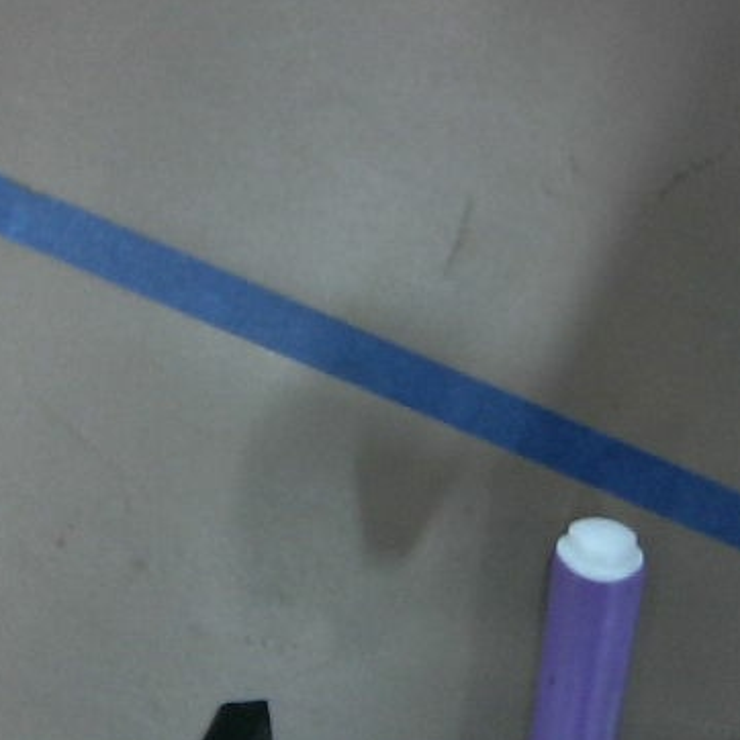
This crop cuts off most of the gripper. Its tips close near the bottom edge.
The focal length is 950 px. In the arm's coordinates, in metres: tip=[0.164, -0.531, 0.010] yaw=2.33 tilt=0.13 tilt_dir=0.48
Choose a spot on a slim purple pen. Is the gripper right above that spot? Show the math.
Slim purple pen: at (583, 702)
Spot straight below the gripper: (553, 679)
Offset right in the picture ≈ 0.005 m
Offset up in the picture ≈ -0.005 m
Picture right, in the arm's axes = (cos(yaw), sin(yaw)) = (cos(2.33), sin(2.33)) = (-0.688, 0.725)
Picture up, in the arm's axes = (-sin(yaw), cos(yaw)) = (-0.725, -0.688)
Move = offset right × picture right + offset up × picture up = 0.005 × (-0.688, 0.725) + (-0.005) × (-0.725, -0.688) = (0.000, 0.007) m
Goal = tip + move = (0.164, -0.531) + (0.000, 0.007) = (0.164, -0.524) m
Length of the move = √(0.000² + 0.007²) = 0.007 m
Lined up (within 0.02 m)? 0.007 < 0.02, so yes
